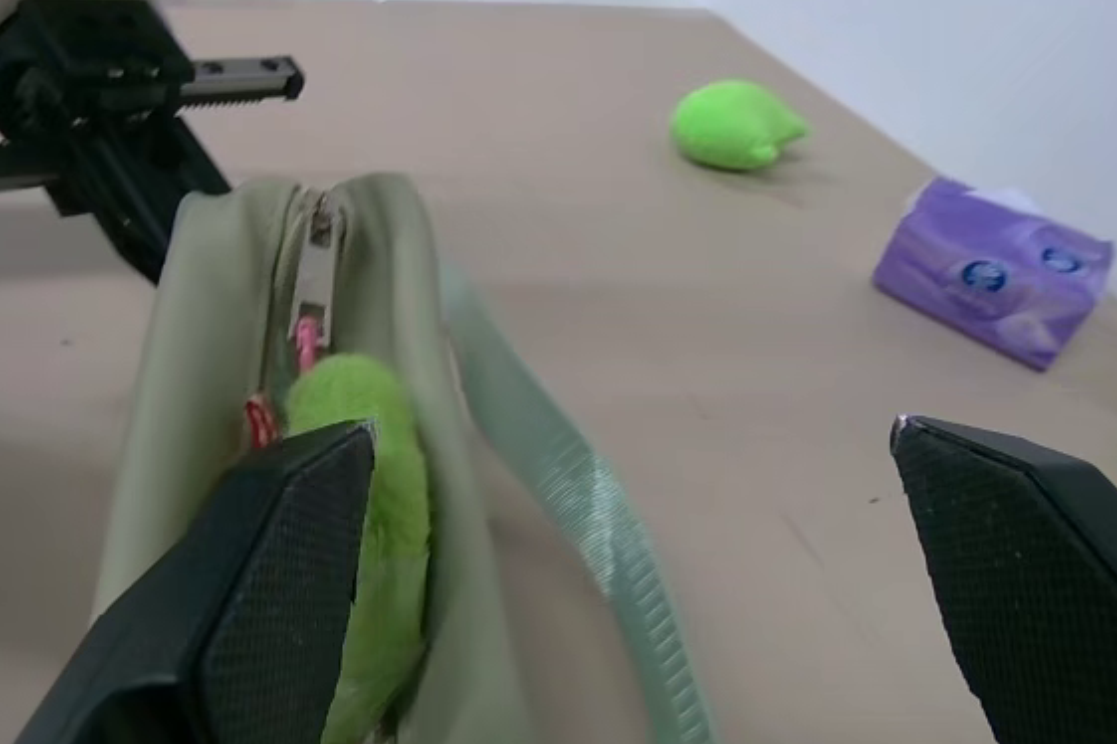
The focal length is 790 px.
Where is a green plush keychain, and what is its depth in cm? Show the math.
Location: (735, 126)
Edges: (697, 90), (770, 163)
Size in pixels = sqrt((770 - 697)^2 + (163 - 90)^2) = 103 px
Real size ≈ 7.8 cm
Depth = focal length * real size / size in pixels = 790 * 7.8 / 103 = 59.8 cm
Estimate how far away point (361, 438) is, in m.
0.10
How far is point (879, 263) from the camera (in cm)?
49.3
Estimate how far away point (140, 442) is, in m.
0.13
